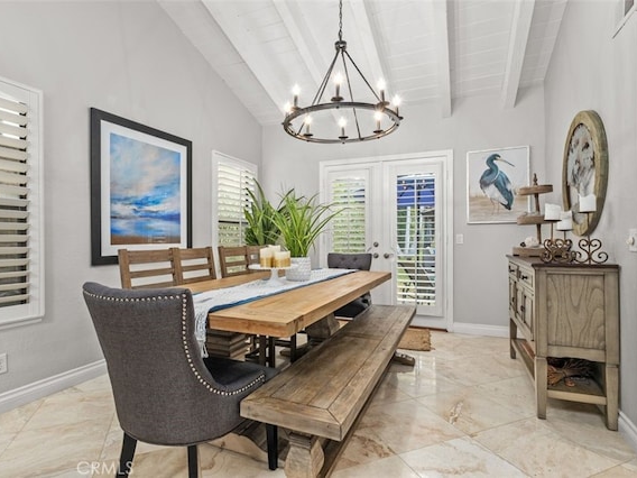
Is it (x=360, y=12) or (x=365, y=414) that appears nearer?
(x=365, y=414)

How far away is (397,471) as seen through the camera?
1.70 m

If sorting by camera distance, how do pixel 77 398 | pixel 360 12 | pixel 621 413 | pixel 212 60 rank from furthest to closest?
pixel 212 60 → pixel 360 12 → pixel 77 398 → pixel 621 413

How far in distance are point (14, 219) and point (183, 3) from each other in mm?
2525

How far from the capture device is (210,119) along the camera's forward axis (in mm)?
4149

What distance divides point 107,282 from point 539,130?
4.53m

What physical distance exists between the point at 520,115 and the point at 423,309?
8.03 feet

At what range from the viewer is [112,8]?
296cm

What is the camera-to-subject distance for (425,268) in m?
4.43

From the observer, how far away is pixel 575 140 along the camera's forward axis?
2.84 meters

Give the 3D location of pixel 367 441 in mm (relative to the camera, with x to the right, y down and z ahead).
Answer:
(261, 1088, 1945)

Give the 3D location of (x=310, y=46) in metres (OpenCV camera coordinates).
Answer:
(-0.09, -1.97, 3.70)

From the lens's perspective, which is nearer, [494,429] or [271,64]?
[494,429]

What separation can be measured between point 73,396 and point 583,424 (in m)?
3.29

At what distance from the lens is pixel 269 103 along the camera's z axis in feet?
15.6

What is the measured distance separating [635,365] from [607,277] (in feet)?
1.55

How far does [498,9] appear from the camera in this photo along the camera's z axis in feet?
10.5

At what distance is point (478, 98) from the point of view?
418cm

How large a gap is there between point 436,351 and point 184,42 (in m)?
4.07

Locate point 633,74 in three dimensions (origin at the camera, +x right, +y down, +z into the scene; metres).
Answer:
(1.68, -0.88, 1.96)

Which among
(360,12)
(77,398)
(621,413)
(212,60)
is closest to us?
(621,413)

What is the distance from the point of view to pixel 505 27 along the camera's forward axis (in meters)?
3.37
